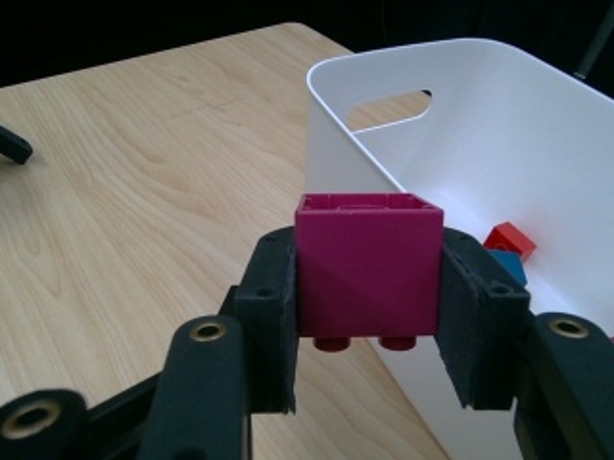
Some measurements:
Need depth of the spot at x=246, y=255 from the camera. [metres]
0.340 metres
Please report the distance between the lens and the spot at x=361, y=227. [metres]
0.087 metres
What's the camera's distance to the magenta brick near x=369, y=269? [metres]
0.089 metres
For the log: distance between the red brick near x=511, y=238 and the magenta brick near x=369, y=269? [metres]
0.273 metres
Let me know whether the white bin near x=584, y=183 is farther from the camera than 0.1 metres. Reply YES or NO.
YES
